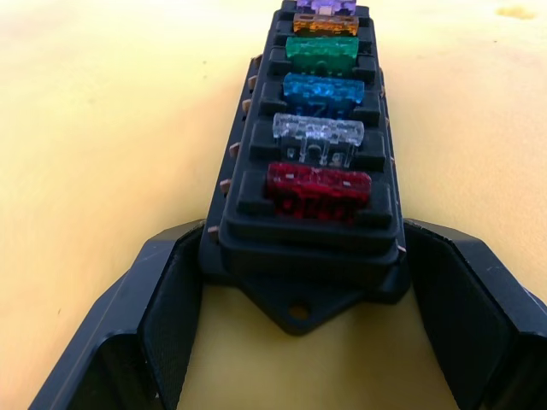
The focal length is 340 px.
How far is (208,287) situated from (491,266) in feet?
0.215

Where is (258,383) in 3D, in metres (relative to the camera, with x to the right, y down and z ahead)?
(-0.003, 0.041, 0.076)

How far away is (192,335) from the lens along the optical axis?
0.264 ft

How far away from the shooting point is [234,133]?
0.111 m

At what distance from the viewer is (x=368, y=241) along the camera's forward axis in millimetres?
73

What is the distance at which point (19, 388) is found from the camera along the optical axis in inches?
2.94

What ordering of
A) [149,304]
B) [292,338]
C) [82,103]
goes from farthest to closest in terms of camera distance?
[82,103] → [292,338] → [149,304]

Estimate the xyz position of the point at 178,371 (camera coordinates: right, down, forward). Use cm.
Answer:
(-2.0, 3.6, 7.1)

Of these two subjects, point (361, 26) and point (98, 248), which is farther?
point (361, 26)

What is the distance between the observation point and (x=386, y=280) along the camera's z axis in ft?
0.267

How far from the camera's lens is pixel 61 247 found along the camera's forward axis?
9.6 centimetres

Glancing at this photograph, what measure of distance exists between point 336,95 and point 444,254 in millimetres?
51

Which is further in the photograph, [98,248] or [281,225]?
[98,248]

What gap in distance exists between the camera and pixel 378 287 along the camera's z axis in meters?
0.080

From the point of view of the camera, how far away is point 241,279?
0.081 meters

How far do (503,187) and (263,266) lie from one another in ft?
0.290

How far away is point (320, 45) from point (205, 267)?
79mm

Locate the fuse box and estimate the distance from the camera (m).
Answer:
(308, 227), 0.075 m
